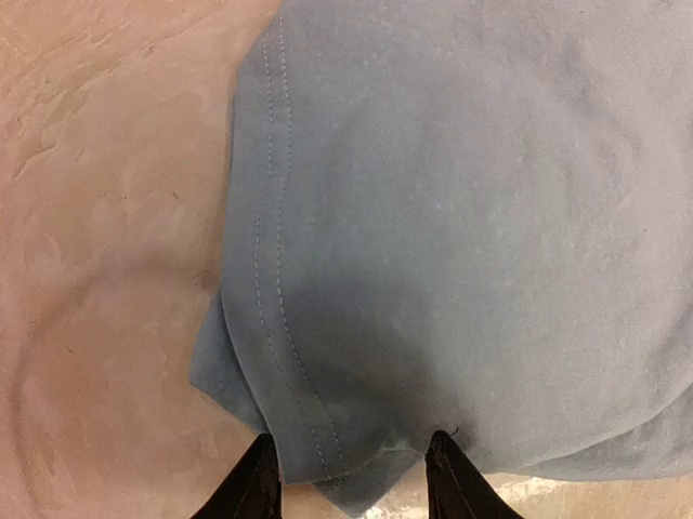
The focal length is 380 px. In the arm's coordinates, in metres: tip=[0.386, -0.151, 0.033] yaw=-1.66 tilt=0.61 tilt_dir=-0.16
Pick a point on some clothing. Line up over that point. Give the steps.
Clothing: pixel (458, 249)
Spot straight below the gripper: (349, 431)
Error right in the picture ≈ 0.034 m
Error up in the picture ≈ 0.055 m
Picture right, in the arm's axes = (cos(yaw), sin(yaw)) = (cos(-1.66), sin(-1.66)) = (-0.089, -0.996)
Picture up, in the arm's axes = (-sin(yaw), cos(yaw)) = (0.996, -0.089)
Move = error right × picture right + error up × picture up = 0.034 × (-0.089, -0.996) + 0.055 × (0.996, -0.089) = (0.052, -0.039) m
Goal = tip + move = (0.386, -0.151) + (0.052, -0.039) = (0.438, -0.190) m
Length of the move = √(0.052² + (-0.039)²) = 0.065 m
Already lined up (within 0.02 m)? 0.065 ≥ 0.02, so no
